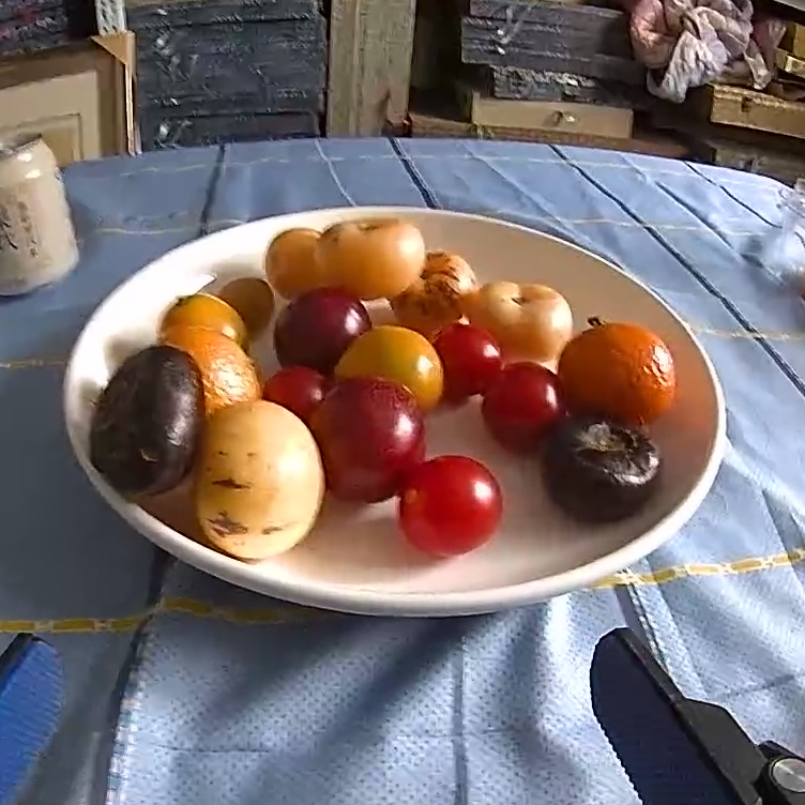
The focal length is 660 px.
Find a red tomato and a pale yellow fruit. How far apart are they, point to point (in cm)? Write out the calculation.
Red tomato: at (450, 506), depth ≈ 18.7 cm
Pale yellow fruit: at (259, 480), depth ≈ 17.5 cm
Difference in the image plane ≈ 5.4 cm
Depth difference = 18.7 - 17.5 = 1.2 cm
Distance = √(difference in the image plane² + depth difference²) = √(5.4² + 1.2²) = 5.5 cm
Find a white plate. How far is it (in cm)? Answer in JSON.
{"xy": [680, 494], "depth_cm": 18.8}
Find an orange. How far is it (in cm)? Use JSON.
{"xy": [618, 373], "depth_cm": 21.7}
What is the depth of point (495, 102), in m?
1.152
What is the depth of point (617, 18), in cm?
103.7
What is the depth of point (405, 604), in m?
0.158
